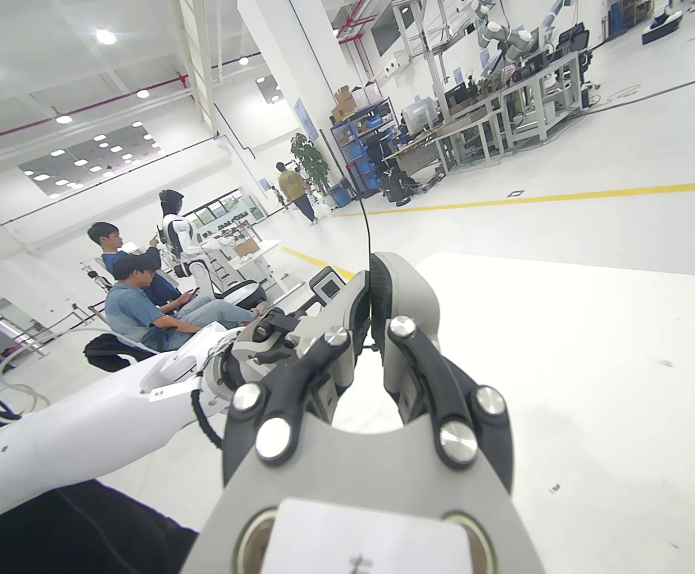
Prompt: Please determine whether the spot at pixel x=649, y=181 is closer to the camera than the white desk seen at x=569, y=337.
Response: no

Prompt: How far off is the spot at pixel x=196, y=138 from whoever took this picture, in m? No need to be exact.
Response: Estimated at 5.84 meters.

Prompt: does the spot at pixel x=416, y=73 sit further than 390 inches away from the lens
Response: no

